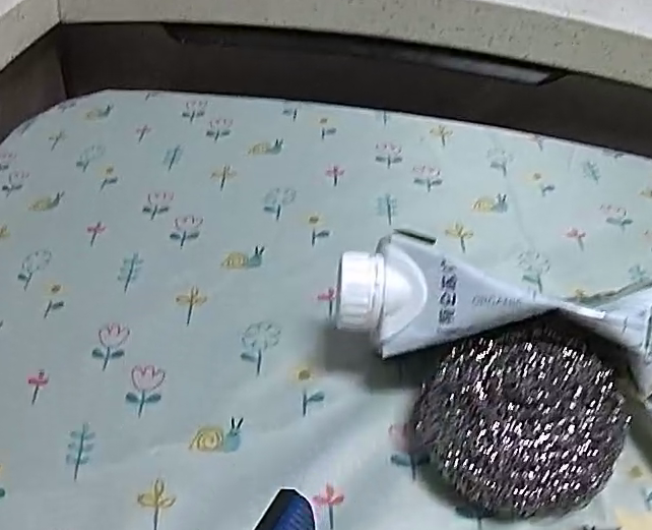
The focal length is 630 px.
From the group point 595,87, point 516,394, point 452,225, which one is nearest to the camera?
point 516,394

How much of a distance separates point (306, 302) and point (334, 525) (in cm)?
10.5

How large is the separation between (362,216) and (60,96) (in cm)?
33.1

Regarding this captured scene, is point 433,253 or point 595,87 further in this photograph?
point 595,87

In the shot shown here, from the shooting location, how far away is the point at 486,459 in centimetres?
18.8

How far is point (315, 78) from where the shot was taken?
44.3 cm

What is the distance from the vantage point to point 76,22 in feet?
1.468

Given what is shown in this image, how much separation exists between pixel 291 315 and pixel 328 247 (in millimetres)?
48

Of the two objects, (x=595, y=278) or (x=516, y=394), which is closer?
(x=516, y=394)

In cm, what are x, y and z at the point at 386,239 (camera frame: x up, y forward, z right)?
(0.9, 22.1, 2.1)

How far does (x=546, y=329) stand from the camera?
20.3 cm

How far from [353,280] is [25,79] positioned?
0.363 metres

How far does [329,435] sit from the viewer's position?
0.746 feet

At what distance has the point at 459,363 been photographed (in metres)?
0.206

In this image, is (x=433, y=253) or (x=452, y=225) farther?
(x=452, y=225)

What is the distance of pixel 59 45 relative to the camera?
1.535 ft

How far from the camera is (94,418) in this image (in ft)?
0.771

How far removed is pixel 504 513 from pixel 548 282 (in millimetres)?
125

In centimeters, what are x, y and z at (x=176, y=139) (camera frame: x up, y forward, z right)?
(7.8, 38.0, -9.6)

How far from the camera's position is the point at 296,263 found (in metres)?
0.296

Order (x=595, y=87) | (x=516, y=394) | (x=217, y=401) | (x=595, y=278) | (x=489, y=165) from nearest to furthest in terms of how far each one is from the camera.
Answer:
(x=516, y=394) → (x=217, y=401) → (x=595, y=278) → (x=489, y=165) → (x=595, y=87)

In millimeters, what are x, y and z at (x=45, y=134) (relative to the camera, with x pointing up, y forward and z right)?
(91, 396, -197)

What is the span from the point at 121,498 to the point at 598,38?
39.4cm
